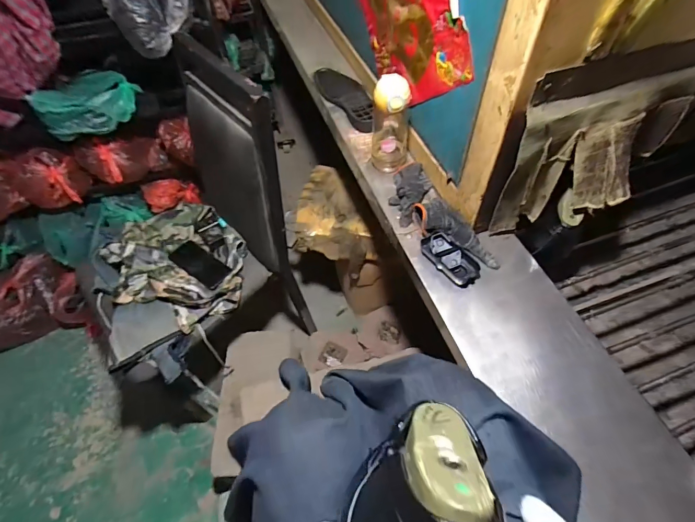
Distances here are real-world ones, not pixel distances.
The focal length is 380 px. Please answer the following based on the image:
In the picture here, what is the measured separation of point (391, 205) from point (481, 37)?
33.1 centimetres

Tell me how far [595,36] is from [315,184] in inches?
34.41

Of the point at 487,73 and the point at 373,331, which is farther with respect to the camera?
the point at 373,331

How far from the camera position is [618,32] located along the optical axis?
46.0cm

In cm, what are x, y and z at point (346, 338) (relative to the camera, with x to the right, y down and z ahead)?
(-0.3, 26.3, 130.8)

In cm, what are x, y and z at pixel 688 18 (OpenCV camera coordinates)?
(43.0, -30.6, 48.3)

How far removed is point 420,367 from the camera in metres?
0.47

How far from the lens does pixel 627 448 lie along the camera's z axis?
508mm

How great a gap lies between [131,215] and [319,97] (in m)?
0.90

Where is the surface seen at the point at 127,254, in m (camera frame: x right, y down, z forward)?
(-0.549, -0.016, 0.956)

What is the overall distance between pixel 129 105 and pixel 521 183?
3.686 feet

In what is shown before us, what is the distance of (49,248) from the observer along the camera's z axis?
53.62 inches

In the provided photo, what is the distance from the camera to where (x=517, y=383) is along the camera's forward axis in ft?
1.86

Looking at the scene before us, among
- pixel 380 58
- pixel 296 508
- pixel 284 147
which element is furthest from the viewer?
pixel 284 147

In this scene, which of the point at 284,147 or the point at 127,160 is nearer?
the point at 127,160

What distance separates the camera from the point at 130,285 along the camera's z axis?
3.015 feet

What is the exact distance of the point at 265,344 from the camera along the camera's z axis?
1.14 metres

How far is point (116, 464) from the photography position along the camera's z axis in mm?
1138

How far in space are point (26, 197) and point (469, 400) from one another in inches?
60.14

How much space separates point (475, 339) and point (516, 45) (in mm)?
418

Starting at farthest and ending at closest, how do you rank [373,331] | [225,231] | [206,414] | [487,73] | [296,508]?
[373,331] → [206,414] → [225,231] → [487,73] → [296,508]

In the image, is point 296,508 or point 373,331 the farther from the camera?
point 373,331

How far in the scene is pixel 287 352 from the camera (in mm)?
1148
